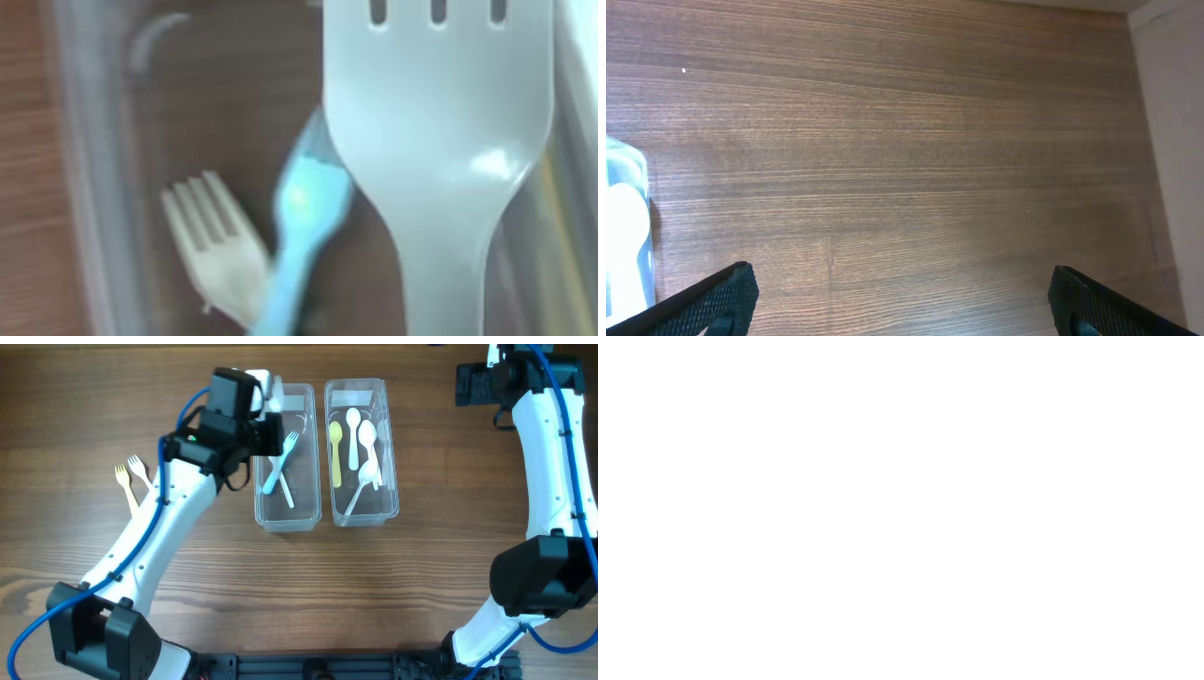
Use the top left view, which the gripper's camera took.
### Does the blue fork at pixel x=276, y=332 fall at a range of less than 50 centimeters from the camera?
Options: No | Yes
Yes

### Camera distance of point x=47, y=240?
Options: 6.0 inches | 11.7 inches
11.7 inches

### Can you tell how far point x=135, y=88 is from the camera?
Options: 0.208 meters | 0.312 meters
0.312 meters

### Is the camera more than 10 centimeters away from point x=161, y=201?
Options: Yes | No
Yes

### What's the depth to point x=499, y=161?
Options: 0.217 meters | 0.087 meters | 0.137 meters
0.087 meters

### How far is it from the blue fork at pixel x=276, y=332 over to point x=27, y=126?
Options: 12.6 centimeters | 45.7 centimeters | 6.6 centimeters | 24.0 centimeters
12.6 centimeters

